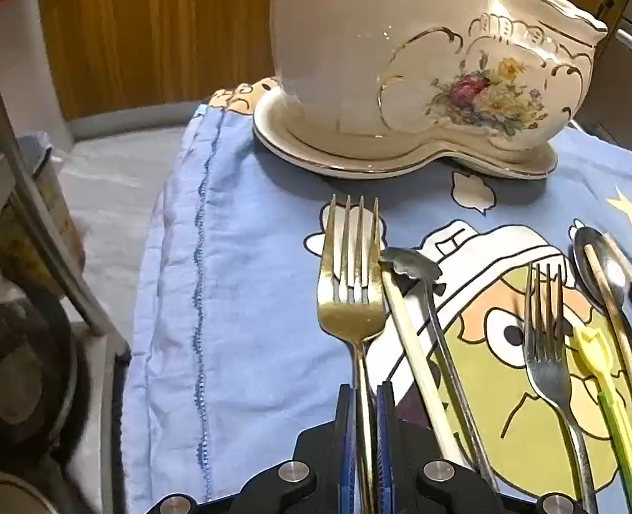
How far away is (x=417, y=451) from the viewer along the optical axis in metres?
0.079

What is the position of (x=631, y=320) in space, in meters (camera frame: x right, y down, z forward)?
(0.172, 0.030, 0.157)

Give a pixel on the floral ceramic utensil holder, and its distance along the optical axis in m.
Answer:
(400,35), 0.121 m

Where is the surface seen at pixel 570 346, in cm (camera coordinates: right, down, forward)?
(11.6, 3.9, 14.5)

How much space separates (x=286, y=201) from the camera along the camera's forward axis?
0.597 ft

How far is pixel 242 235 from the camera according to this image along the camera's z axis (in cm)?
16.4

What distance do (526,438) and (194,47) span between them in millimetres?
1088

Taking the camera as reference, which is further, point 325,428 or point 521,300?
point 521,300

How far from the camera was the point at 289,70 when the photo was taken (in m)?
0.155

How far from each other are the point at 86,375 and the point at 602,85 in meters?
0.999

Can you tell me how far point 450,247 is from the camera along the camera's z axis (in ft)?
0.576

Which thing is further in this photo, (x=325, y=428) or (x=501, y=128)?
(x=501, y=128)

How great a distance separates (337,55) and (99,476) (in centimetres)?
57.1

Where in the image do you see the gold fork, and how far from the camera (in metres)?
(351,291), 0.146 metres

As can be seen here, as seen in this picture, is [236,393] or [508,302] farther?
[508,302]

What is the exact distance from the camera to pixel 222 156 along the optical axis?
18.9 cm

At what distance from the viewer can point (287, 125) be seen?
0.184 m

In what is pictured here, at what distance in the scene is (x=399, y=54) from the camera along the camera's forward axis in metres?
0.127

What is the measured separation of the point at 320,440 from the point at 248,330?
0.193ft
